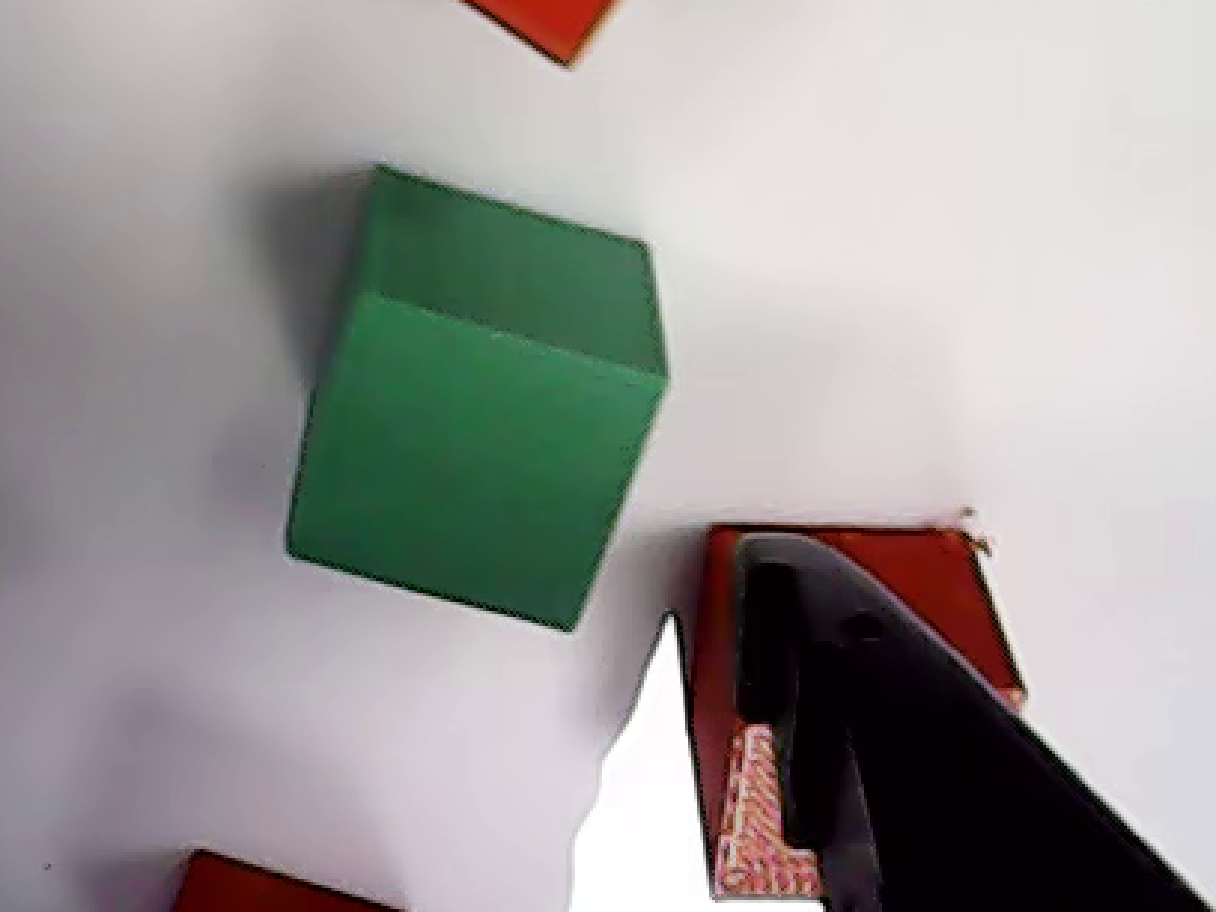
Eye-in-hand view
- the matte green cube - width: 2.1 centimetres
